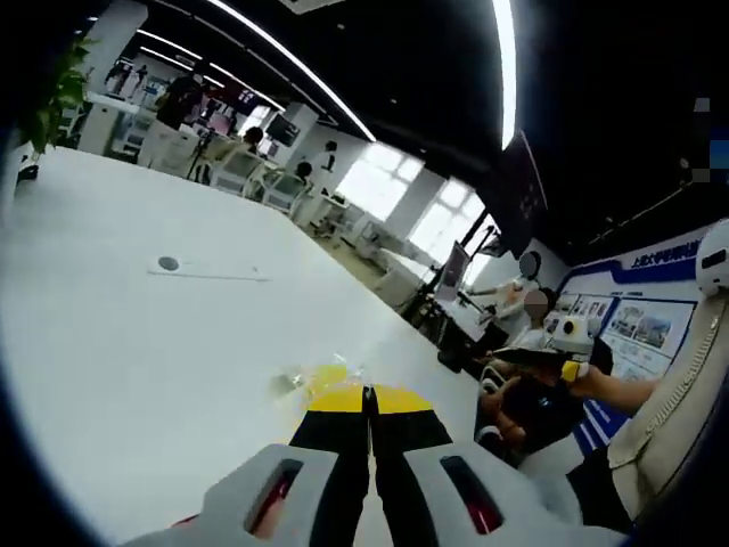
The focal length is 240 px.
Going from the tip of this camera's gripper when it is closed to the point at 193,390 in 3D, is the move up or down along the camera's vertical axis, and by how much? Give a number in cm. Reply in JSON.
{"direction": "down", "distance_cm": 7.6}

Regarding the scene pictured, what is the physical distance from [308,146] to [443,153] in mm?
4002

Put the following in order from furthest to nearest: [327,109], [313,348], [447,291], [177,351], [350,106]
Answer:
[327,109] → [350,106] → [447,291] → [313,348] → [177,351]

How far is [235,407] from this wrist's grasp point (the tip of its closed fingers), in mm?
196

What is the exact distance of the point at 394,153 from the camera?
17.404ft

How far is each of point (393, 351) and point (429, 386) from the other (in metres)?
0.13

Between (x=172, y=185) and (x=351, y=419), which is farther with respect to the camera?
(x=172, y=185)

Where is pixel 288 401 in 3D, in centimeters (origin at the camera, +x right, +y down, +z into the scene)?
(-10.4, 16.5, 26.9)

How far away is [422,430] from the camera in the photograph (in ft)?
0.21

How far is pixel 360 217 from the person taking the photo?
5.09 meters

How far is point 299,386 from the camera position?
304 mm

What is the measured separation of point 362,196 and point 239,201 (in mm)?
4863

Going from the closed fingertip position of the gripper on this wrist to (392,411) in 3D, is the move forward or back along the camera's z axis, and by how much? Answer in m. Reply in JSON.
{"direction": "back", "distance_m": 0.047}

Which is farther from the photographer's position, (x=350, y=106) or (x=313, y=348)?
(x=350, y=106)

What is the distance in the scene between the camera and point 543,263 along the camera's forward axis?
3749mm

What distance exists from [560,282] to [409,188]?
149.29 inches

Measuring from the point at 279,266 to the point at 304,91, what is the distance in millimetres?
6040

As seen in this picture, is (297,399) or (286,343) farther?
(286,343)

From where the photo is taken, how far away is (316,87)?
163.07 inches

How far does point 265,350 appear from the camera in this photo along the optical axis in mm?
325

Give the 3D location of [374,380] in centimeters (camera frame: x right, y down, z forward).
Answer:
(0.9, 20.0, 42.7)

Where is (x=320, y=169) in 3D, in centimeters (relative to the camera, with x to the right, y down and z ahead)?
(-69.0, -148.5, 315.3)

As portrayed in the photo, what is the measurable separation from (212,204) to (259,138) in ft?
6.33

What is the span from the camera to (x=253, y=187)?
9.454 feet

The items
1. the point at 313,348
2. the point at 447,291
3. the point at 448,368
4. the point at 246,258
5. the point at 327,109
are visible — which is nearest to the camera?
the point at 313,348

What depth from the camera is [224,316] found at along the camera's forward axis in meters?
0.33

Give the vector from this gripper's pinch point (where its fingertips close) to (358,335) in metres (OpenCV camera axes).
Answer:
(-0.023, 0.091, 0.421)
